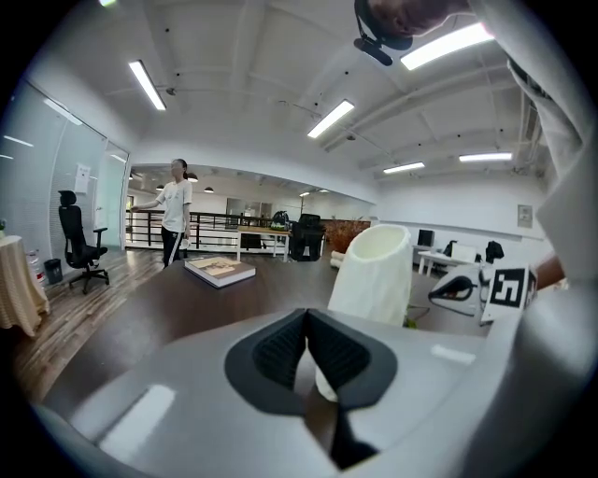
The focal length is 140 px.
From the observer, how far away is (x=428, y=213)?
3.516 m

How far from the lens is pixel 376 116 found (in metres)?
2.200

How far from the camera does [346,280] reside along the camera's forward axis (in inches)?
4.22

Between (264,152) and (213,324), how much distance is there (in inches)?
150.31

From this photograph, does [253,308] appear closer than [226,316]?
No

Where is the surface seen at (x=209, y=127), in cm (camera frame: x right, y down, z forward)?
(-220.1, -265.0, 246.4)

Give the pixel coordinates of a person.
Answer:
(177,207)

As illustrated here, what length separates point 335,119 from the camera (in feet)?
6.076

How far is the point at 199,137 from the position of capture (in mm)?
2422

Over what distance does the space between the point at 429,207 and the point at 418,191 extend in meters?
0.659

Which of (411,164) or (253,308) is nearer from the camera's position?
(253,308)

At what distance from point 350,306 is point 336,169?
4682 mm

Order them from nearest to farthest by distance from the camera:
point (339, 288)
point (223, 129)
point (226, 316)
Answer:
point (339, 288)
point (226, 316)
point (223, 129)

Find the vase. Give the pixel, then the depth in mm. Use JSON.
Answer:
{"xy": [371, 275], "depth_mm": 93}

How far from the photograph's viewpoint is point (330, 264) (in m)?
0.737

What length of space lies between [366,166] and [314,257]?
382.7 centimetres

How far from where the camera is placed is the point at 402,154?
3.219 metres

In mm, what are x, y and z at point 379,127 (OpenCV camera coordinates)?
(1800, -2595, 2525)

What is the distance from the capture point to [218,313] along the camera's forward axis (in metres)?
0.251
